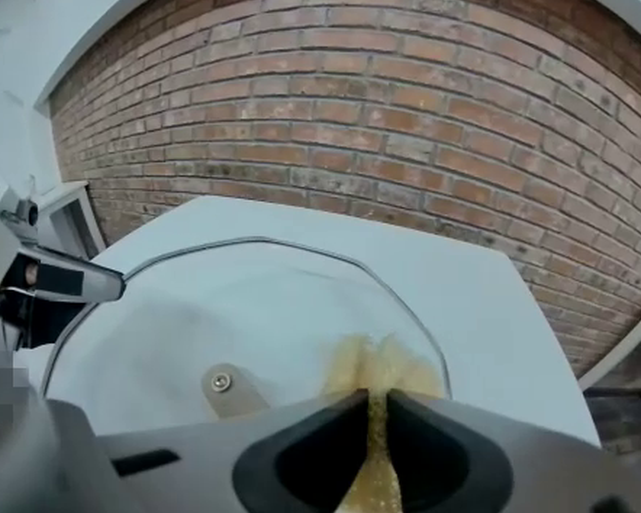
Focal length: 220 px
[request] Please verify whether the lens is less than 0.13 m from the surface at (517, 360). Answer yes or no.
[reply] No.
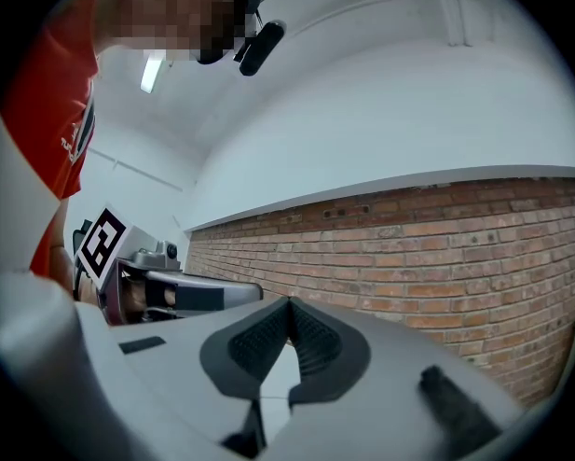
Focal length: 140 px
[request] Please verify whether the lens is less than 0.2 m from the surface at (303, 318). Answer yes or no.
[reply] Yes.
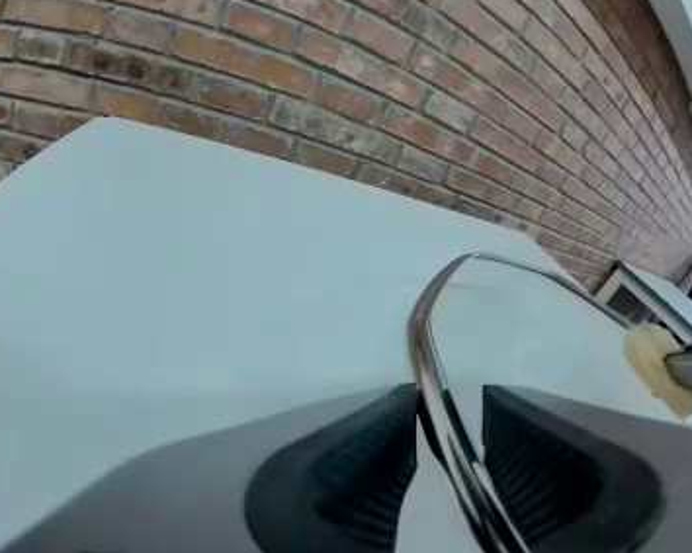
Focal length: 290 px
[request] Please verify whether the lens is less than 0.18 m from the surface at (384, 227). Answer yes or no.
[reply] No.
